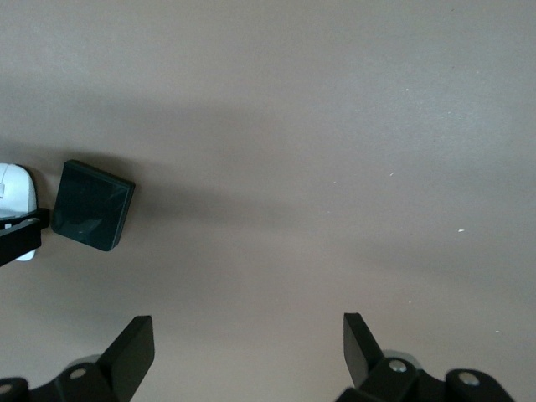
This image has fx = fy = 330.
[request] Can you tell how far the white mouse is from the camera?
[reply] 345 mm
[request] Does aligning the hand with the white mouse involve moving right?
[reply] no
